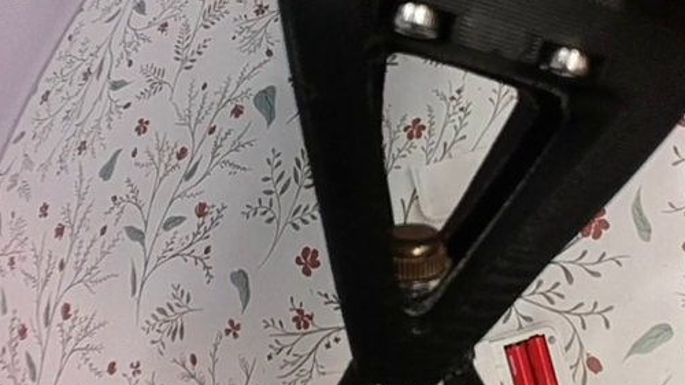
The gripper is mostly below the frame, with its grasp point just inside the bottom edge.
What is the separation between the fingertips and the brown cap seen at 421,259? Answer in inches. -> 1.2 inches
